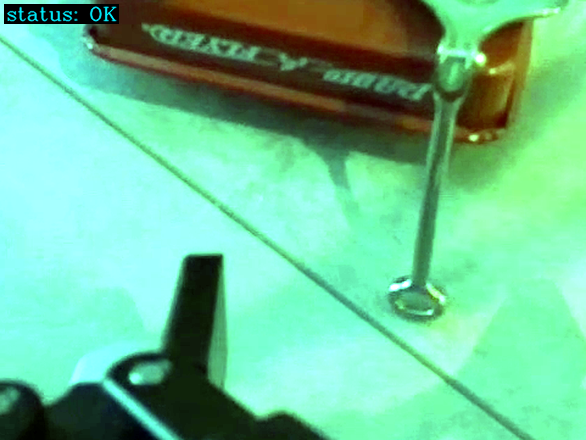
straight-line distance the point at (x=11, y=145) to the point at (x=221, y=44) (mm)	60
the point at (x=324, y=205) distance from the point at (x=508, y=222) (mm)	41
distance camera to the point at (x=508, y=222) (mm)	199
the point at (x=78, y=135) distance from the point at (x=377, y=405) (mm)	93
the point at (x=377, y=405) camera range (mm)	188
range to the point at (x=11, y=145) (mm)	212
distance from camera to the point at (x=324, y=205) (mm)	203
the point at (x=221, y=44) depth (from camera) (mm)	188
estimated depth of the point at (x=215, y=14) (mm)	184
